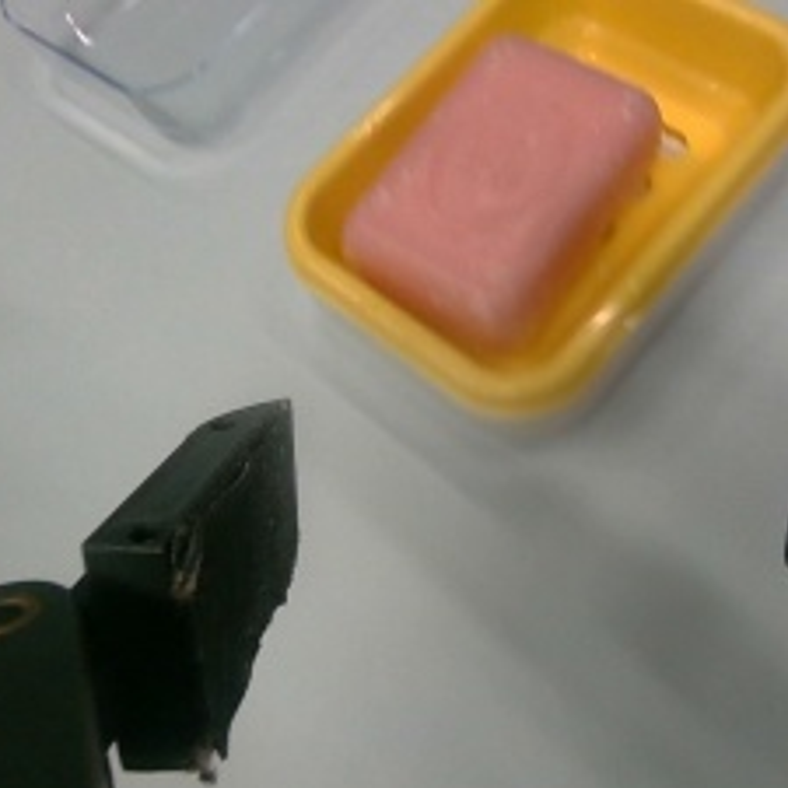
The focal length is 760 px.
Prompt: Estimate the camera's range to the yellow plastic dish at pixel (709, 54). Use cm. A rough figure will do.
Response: 21 cm

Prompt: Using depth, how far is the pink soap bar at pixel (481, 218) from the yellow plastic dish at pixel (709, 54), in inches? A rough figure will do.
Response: 3 in

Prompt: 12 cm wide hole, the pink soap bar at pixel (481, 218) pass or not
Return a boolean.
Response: true

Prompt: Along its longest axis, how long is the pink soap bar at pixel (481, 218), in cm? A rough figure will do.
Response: 8 cm

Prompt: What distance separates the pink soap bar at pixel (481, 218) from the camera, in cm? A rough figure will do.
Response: 18 cm

